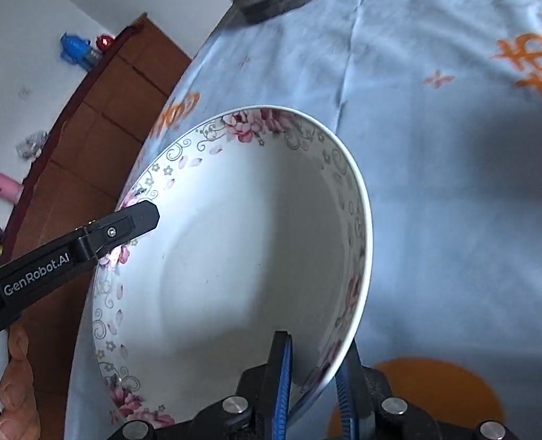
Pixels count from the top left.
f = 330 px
> Please give distance of the spot at [392, 272] from the spot at [232, 291]. (in centimetres) Tell me briefly.
Looks like 8.6 cm.
> Please give distance of the spot at [346, 43] from the spot at [185, 51]. (in centimetres) Tell me briefly.
Looks like 234.3 cm.
> Please give distance of the spot at [303, 93] from the spot at [138, 15]. (in centimetres) Tell me briefly.
Looks like 234.5 cm.
> For this image, determine the depth of the spot at [346, 43]. (in centimetres) Answer in a sentence.
I'd say 27.7 cm.
> How far back from the lens is the spot at [303, 93]? (in centimetres) Answer in a sentence.
It's roughly 27.2 cm from the lens.
> Estimate depth: the spot at [185, 51]. (in centimetres) Answer in a sentence.
Its depth is about 219.9 cm.
